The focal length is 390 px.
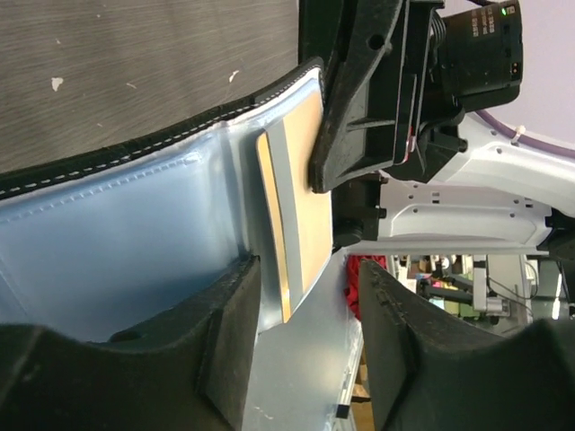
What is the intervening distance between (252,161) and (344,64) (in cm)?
8.2

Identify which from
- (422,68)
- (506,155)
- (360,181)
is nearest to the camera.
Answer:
(422,68)

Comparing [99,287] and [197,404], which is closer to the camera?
[197,404]

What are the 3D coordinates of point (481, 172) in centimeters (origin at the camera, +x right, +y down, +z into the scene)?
(18.0, -4.0, 34.8)

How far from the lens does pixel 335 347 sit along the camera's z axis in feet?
2.58

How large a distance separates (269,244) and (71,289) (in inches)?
2.59

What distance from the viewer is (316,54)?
0.19 meters

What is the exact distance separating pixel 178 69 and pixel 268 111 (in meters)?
0.27

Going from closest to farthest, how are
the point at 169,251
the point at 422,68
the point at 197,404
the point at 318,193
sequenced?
the point at 197,404 → the point at 169,251 → the point at 318,193 → the point at 422,68

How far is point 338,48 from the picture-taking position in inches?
7.47

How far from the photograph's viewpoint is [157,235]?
121 millimetres

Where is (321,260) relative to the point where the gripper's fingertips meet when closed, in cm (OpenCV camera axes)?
(0.9, 0.3, 4.1)

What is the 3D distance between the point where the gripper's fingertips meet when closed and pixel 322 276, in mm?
590

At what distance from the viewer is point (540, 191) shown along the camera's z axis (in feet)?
1.18

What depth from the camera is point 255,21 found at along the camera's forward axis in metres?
0.52

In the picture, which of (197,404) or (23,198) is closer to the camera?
(197,404)

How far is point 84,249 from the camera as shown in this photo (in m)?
0.11

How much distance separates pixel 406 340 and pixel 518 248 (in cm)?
81.2

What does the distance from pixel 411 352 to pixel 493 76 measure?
25.7 centimetres

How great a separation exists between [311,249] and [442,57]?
0.585ft

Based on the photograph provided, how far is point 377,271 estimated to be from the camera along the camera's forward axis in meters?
0.12

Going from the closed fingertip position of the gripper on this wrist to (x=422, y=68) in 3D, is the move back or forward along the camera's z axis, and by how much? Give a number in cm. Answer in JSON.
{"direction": "forward", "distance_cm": 6.2}

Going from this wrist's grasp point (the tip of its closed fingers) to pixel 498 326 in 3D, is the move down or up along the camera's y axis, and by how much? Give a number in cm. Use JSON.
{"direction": "down", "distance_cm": 25.9}

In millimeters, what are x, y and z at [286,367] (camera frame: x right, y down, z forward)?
(-1, 220, 560)

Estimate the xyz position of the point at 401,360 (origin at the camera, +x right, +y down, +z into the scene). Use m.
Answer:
(0.020, 0.026, 0.068)

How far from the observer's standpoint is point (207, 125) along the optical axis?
12.1 cm

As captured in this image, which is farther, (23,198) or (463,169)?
(463,169)
